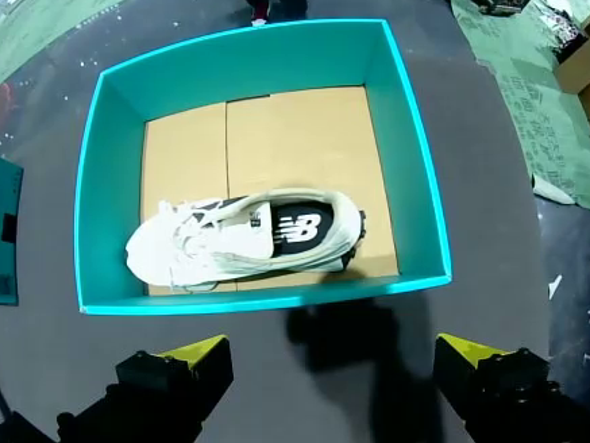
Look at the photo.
What's the distance between pixel column 362, row 413 and pixel column 176, row 269? Use centimeters. Use a full sentence.
=> The real-world distance between pixel column 362, row 413 and pixel column 176, row 269 is approximately 30.4 cm.
What's the distance between pixel column 515, row 216 and pixel column 351, row 253? Use centimeters. Use a full sentence.
=> The real-world distance between pixel column 515, row 216 and pixel column 351, row 253 is approximately 27.9 cm.
What's the distance between pixel column 284, row 399 and pixel column 519, row 332? Use centimeters. Use a full sentence.
=> The real-world distance between pixel column 284, row 399 and pixel column 519, row 332 is approximately 37.3 cm.
How far from the camera would you say pixel column 176, row 269 is? Use centimeters. Use a full sentence.
=> The distance between the camera and pixel column 176, row 269 comes out to 29.1 cm.
